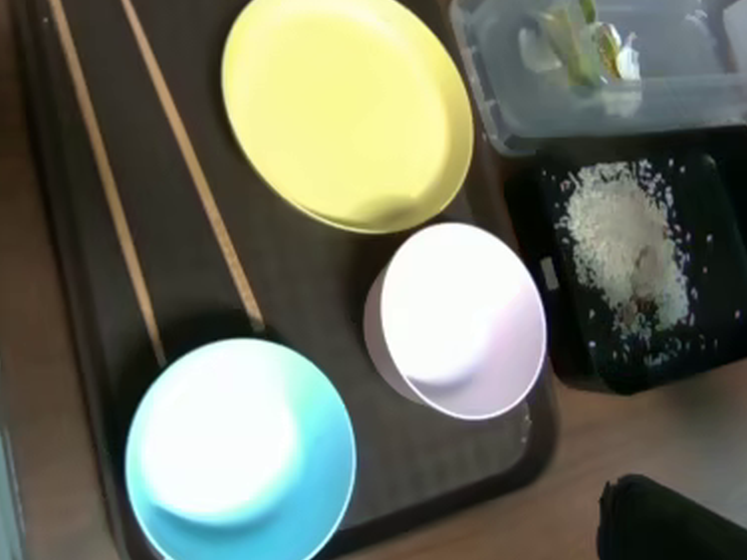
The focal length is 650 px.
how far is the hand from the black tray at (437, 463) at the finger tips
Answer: 34.3 cm
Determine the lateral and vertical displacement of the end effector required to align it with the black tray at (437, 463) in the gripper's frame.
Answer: 9.7 cm to the right, then 21.2 cm down
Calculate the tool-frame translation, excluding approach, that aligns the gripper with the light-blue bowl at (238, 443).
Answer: 2.7 cm to the left, then 16.9 cm down
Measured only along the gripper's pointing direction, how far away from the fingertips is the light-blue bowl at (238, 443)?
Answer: 21.9 cm
